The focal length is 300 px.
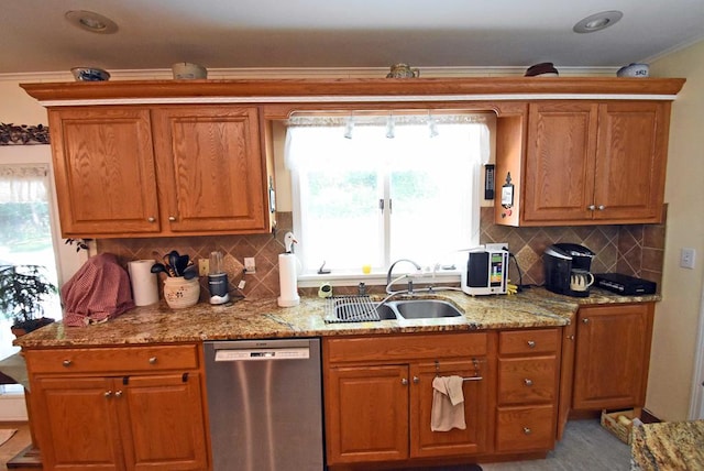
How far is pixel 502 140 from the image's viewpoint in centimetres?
214

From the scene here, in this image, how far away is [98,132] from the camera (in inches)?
68.9

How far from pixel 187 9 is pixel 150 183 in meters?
0.94

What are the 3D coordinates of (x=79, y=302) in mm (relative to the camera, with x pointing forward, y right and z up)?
(1813, -1626, -398)

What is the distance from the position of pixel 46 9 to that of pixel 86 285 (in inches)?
56.3

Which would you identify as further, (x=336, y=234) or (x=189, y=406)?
(x=336, y=234)

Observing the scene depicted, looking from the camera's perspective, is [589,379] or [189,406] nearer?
[189,406]

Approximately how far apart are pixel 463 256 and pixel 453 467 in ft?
4.25

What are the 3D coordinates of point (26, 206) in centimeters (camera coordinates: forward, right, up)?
(210, -225, 20)

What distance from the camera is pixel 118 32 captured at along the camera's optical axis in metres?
1.61

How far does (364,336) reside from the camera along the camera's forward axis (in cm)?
164

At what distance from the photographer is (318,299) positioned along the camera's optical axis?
213 centimetres

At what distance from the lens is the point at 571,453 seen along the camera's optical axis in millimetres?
1892

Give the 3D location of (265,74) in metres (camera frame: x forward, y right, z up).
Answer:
(2.08, -0.59, 1.11)

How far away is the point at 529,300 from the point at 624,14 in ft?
5.34

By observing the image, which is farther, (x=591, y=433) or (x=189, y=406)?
(x=591, y=433)

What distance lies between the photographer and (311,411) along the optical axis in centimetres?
165

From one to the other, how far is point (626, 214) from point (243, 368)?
2.55 metres

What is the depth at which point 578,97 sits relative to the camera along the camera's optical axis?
73.7 inches

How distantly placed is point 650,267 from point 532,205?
0.98 metres

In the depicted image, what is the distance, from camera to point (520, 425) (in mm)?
1749
